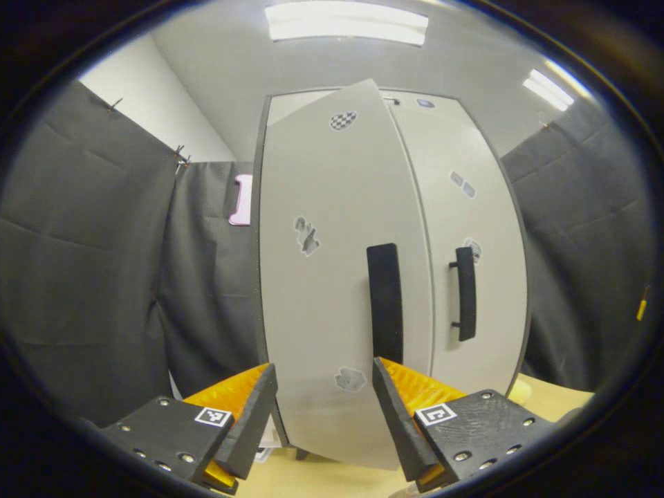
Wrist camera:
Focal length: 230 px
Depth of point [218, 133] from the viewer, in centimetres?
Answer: Looks like 209.5cm.
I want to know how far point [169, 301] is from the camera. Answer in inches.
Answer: 29.0in.
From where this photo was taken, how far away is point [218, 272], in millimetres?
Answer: 834mm or so.
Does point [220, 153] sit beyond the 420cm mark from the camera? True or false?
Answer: False.
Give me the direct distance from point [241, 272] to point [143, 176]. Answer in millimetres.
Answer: It's about 731mm.
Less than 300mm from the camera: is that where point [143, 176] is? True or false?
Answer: False.
